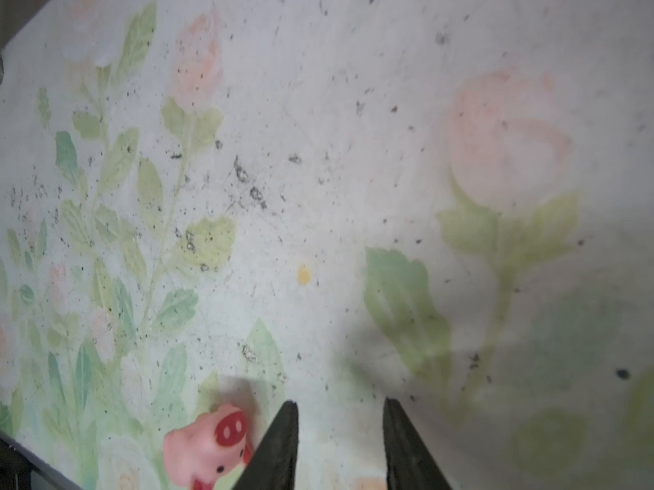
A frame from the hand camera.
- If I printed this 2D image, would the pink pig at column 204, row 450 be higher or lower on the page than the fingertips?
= lower
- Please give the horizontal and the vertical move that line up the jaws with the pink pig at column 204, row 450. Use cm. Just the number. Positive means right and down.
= -5.7, 3.3
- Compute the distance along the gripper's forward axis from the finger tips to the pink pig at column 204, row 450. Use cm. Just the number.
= 0.9
